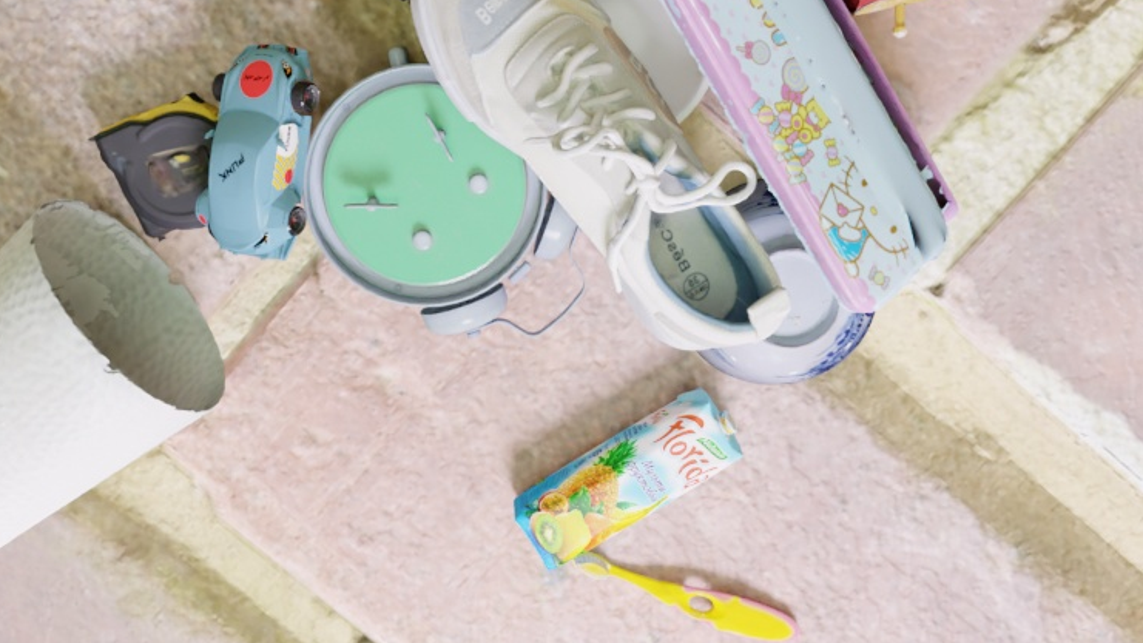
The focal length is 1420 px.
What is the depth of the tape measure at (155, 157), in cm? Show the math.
Opposite edges: (152, 108), (198, 228)
Actual span parallel to the image plane ≈ 6.8 cm
Apparent span = √((198 - 152)² + (228 - 108)²) = 129 px
Depth = focal length × actual span / apparent span = 1420 × 6.8 / 129 = 74.9 cm
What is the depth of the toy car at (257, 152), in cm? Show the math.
Opposite edges: (271, 44), (246, 256)
Actual span parallel to the image plane ≈ 10.6 cm
Apparent span = √((271 - 246)² + (256 - 44)²) = 213 px
Depth = focal length × actual span / apparent span = 1420 × 10.6 / 213 = 70.7 cm
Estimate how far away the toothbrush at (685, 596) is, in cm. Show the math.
Opposite edges: (574, 560), (794, 626)
Actual span parallel to the image plane ≈ 12.8 cm
Apparent span = √((794 - 574)² + (626 - 560)²) = 230 px
Depth = focal length × actual span / apparent span = 1420 × 12.8 / 230 = 79.0 cm
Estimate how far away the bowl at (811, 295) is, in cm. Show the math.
Opposite edges: (739, 205), (856, 347)
Actual span parallel to the image plane ≈ 9.7 cm
Apparent span = √((856 - 739)² + (347 - 205)²) = 184 px
Depth = focal length × actual span / apparent span = 1420 × 9.7 / 184 = 74.9 cm
